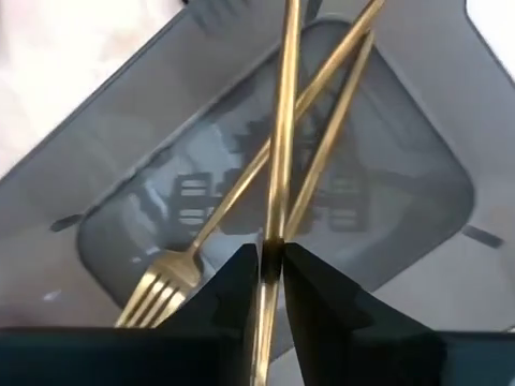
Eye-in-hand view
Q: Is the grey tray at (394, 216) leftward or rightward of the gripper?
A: right
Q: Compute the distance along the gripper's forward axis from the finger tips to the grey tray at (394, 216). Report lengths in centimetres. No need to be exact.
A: 6 centimetres
